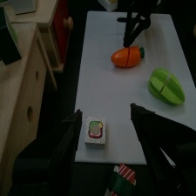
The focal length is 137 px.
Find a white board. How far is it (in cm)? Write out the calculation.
Position in the image: (105, 92)
Opposite edges: (77, 87), (194, 87)
Apparent span = 194 - 77 = 117 px
Physical span ≈ 25.1 cm
Distance from the camera = focal length * physical span / apparent span = 137 * 25.1 / 117 = 29.4 cm
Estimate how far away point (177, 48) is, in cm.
34.4
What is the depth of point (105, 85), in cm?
29.3
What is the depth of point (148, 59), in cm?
32.6
